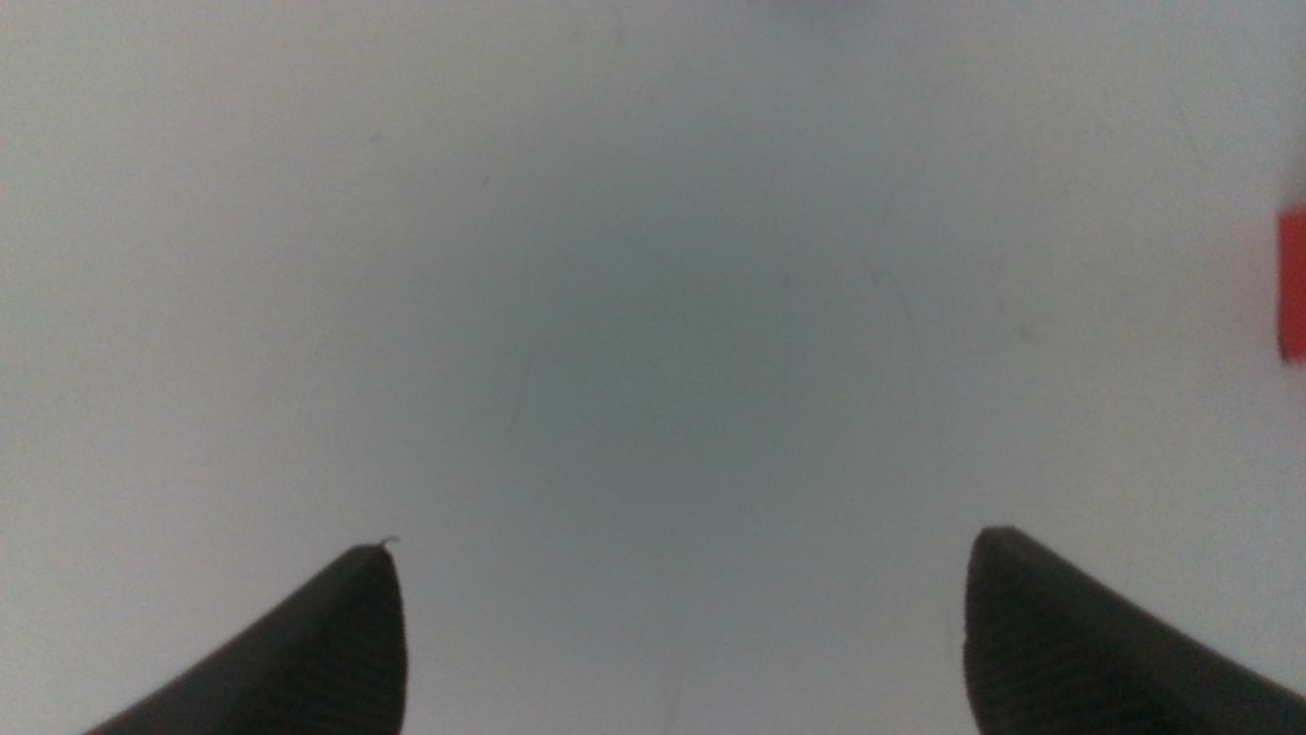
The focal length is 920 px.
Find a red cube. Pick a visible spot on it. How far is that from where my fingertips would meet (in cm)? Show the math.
Where the fingertips would meet: at (683, 608), depth: about 11.9 cm
Red cube: at (1294, 286), depth: about 32.4 cm
Ahead = object depth - fingertip depth = 32.4 - 11.9 = 20.5 cm
Right of the fingertips: about 22.0 cm
Down from the fingertips: about -5.9 cm
Total distance = sqrt(ahead^2 + right^2 + down^2) = sqrt(20.5^2 + 22.0^2 + (-5.9)^2) = 30.6 cm
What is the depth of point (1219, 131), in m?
0.326
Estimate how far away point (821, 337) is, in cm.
31.1
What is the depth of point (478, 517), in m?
0.299
